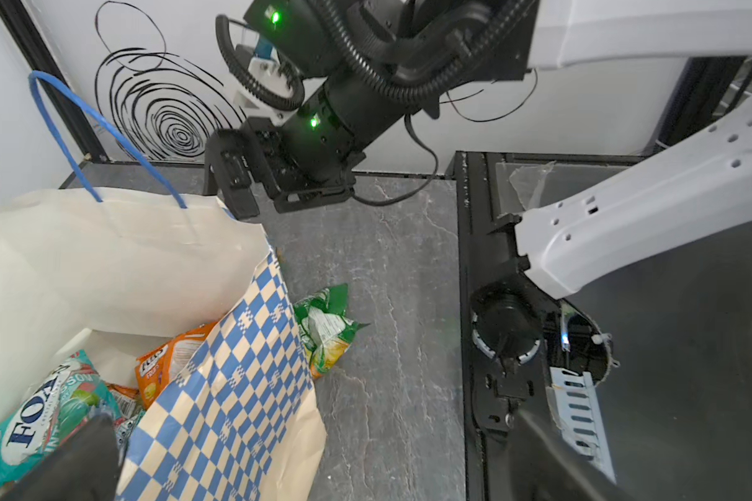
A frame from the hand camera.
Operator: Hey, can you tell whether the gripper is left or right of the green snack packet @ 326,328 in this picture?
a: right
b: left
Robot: b: left
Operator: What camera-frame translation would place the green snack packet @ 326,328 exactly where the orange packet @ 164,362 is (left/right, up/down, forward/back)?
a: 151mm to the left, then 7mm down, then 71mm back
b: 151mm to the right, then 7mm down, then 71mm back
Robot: a: 151mm to the left, then 7mm down, then 71mm back
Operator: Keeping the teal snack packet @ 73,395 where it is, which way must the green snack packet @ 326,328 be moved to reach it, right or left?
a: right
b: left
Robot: b: left
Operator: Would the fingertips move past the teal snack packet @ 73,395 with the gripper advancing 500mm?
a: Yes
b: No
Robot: a: Yes
